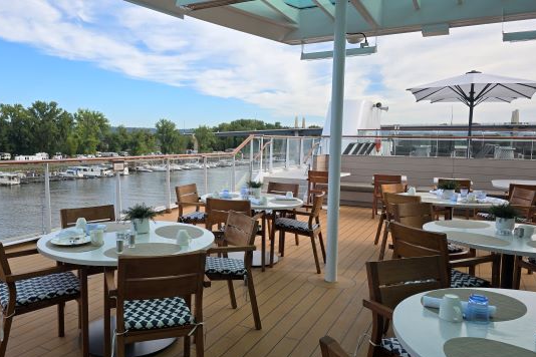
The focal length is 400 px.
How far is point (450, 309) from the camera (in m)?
1.503
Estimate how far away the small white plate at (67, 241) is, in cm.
248.0
